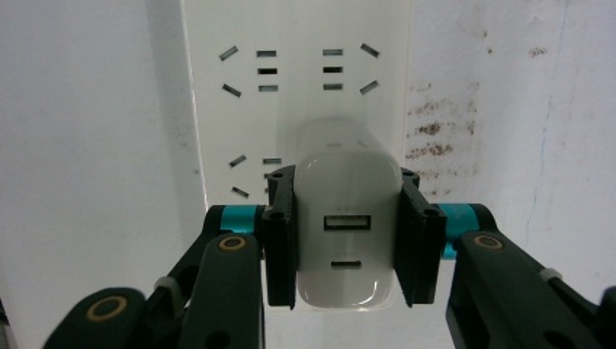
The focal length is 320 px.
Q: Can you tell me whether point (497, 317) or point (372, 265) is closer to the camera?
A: point (497, 317)
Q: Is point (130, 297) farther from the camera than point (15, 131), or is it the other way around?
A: point (15, 131)
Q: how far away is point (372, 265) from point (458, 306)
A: 2.7 centimeters
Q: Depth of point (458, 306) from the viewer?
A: 7.2 centimeters
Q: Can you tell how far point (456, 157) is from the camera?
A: 16.3 centimeters
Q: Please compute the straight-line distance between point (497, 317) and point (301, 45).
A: 10.4 centimeters
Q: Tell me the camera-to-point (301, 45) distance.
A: 11.9 centimeters
